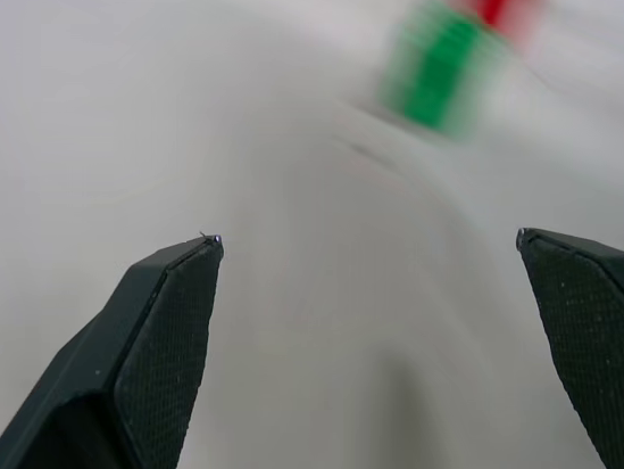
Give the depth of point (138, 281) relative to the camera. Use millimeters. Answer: 74 mm.
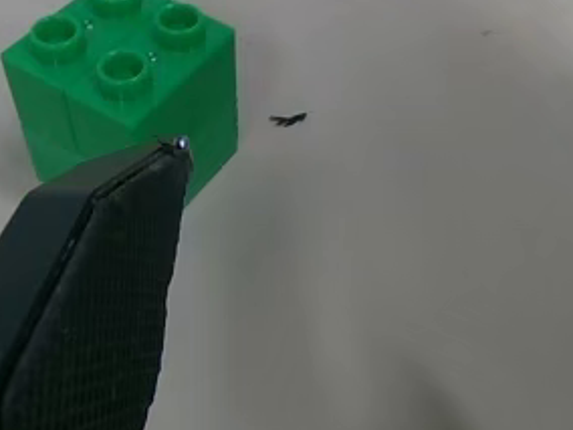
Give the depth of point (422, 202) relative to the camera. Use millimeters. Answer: 181 mm.
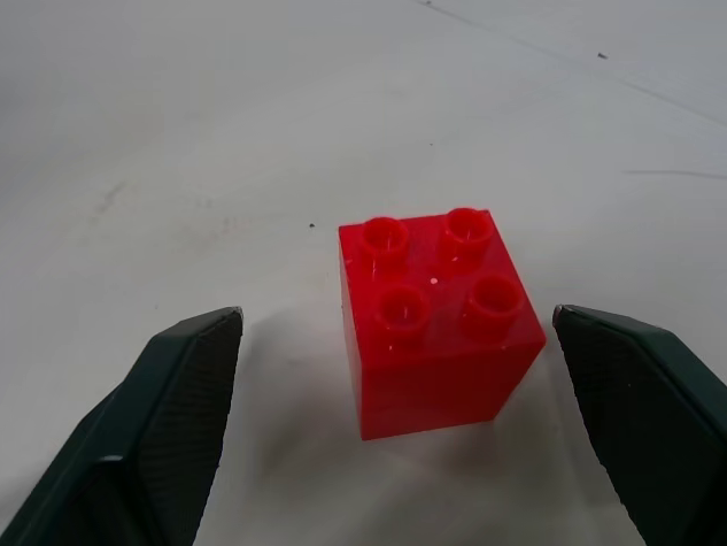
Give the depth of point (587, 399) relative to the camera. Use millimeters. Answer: 86 mm.
